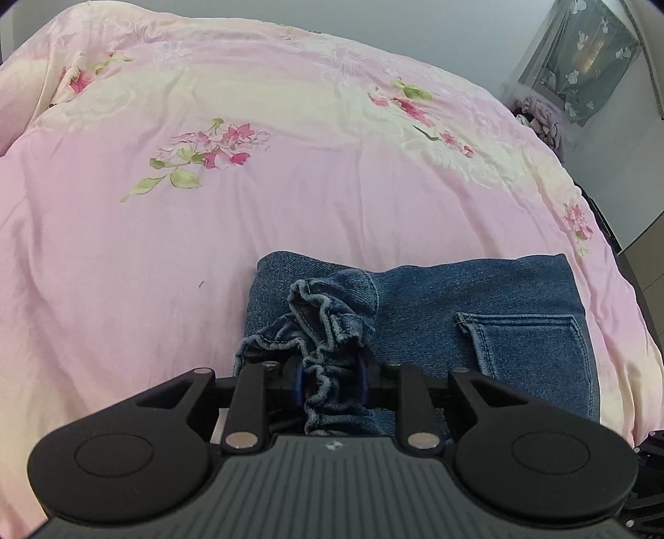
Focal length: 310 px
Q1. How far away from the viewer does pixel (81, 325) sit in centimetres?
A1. 15.7 cm

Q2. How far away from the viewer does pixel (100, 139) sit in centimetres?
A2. 24.5 cm

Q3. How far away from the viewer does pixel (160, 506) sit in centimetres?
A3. 3.8 cm

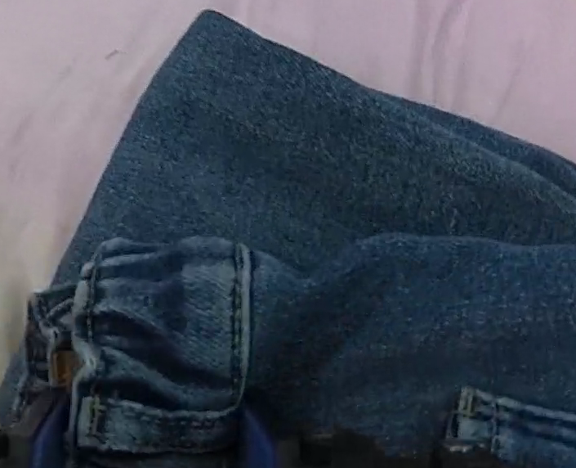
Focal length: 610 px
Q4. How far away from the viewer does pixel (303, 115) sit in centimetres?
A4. 19.9 cm

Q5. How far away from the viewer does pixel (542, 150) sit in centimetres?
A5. 19.5 cm

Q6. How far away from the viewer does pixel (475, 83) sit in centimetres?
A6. 23.6 cm

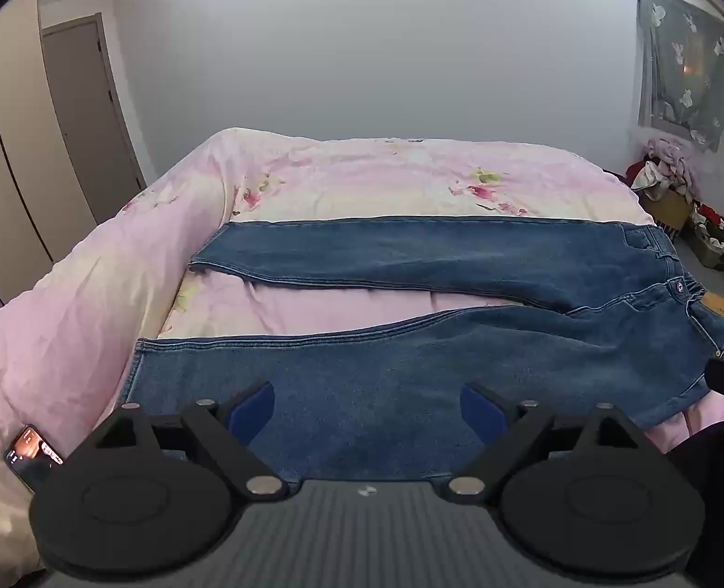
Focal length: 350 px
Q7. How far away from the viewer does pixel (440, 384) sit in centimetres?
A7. 35.2 cm

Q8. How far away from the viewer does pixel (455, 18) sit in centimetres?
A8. 137.5 cm

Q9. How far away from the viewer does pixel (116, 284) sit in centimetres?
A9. 41.4 cm

